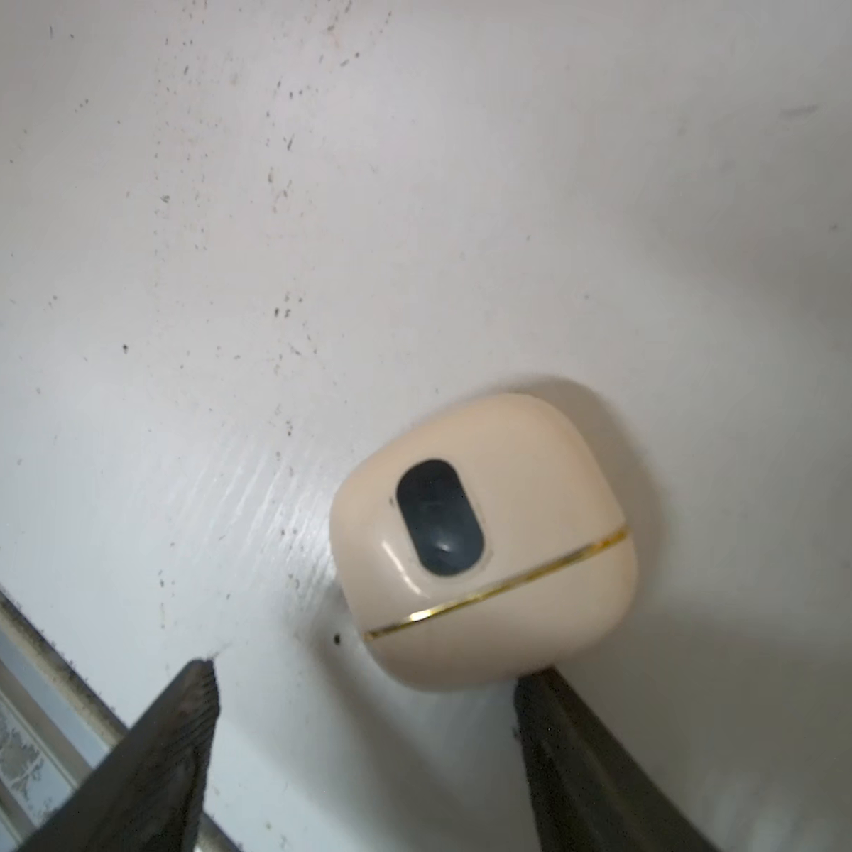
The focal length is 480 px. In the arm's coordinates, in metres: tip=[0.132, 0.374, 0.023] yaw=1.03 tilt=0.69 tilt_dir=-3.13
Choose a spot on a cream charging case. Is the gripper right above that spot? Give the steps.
Cream charging case: at (479, 544)
Going straight down, the gripper lands at: (388, 658)
Offset right in the image ≈ 0.025 m
Offset up in the image ≈ 0.028 m
Image right, in the arm's axes = (cos(yaw), sin(yaw)) = (cos(1.03), sin(1.03)) = (0.515, 0.857)
Image up, in the arm's axes = (-sin(yaw), cos(yaw)) = (-0.857, 0.515)
Move = offset right × image right + offset up × image up = 0.025 × (0.515, 0.857) + 0.028 × (-0.857, 0.515) = (-0.011, 0.036) m
Target = tip + move = (0.132, 0.374) + (-0.011, 0.036) = (0.121, 0.410) m
Distance to move = √((-0.011)² + 0.036²) = 0.038 m
Lined up (within 0.02 m)? 0.038 ≥ 0.02, so no
